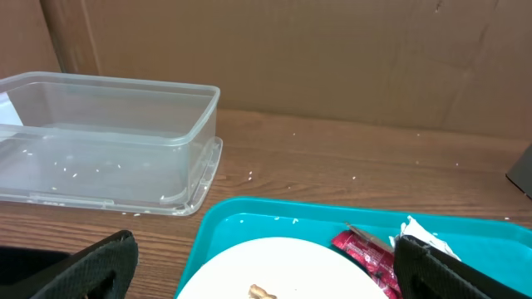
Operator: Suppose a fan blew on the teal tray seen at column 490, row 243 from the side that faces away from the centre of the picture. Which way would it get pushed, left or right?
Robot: Left.
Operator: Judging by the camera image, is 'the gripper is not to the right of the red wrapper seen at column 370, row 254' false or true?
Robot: True.
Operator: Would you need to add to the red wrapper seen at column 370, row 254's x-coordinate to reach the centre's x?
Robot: No.
